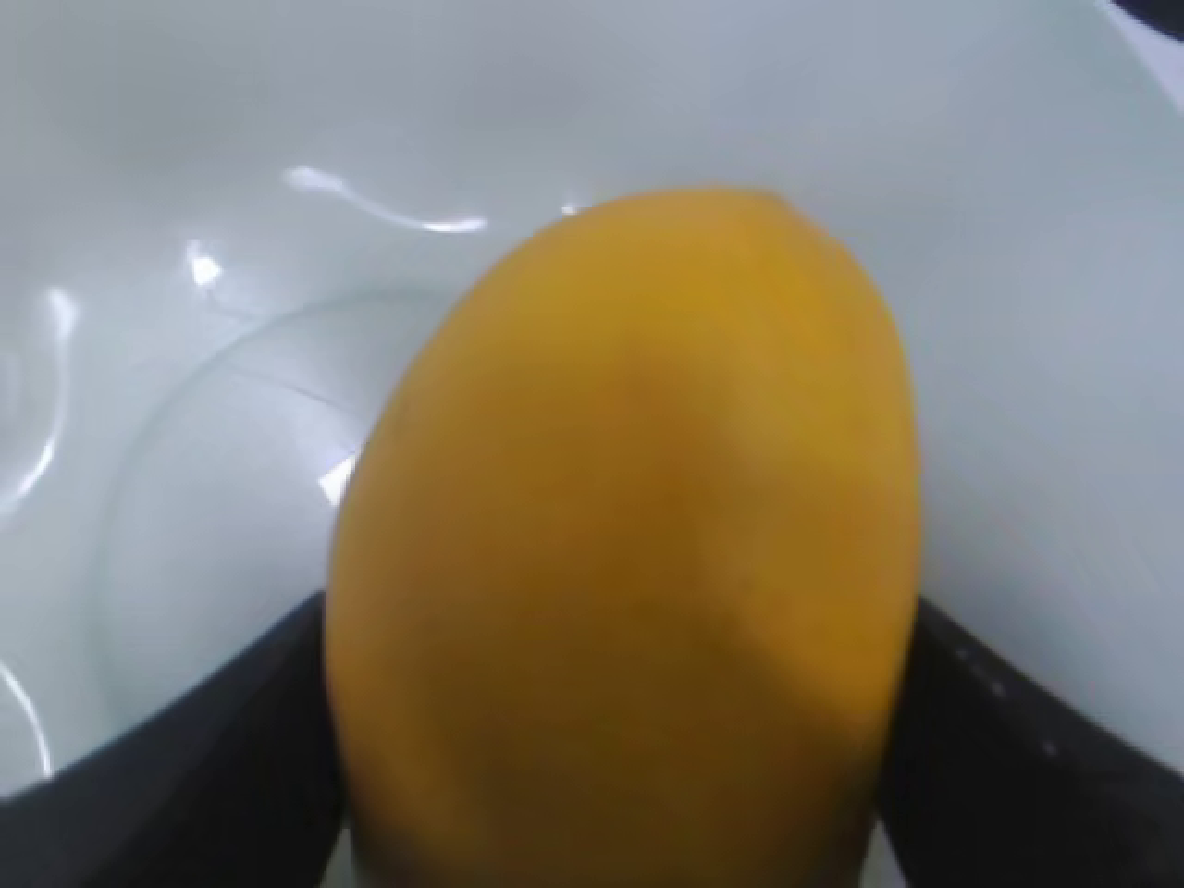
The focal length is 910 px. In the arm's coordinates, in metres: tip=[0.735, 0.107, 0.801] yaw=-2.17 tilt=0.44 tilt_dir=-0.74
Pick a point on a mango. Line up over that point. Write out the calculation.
Mango: pixel (628, 517)
Spot straight below the gripper: (608, 651)
Error right in the picture: about -0.001 m
Error up in the picture: about 0.020 m
Picture right, in the arm's axes = (cos(yaw), sin(yaw)) = (cos(-2.17), sin(-2.17)) = (-0.564, -0.826)
Picture up, in the arm's axes = (-sin(yaw), cos(yaw)) = (0.826, -0.564)
Move = error right * picture right + error up * picture up = -0.001 * (-0.564, -0.826) + 0.020 * (0.826, -0.564) = (0.017, -0.010) m
Goal = tip + move = (0.735, 0.107) + (0.017, -0.010) = (0.752, 0.097) m
Distance to move = sqrt(0.017^2 + (-0.010)^2) = 0.01972 m
Already lined up (within 0.02 m)? 0.01972 < 0.02, so yes
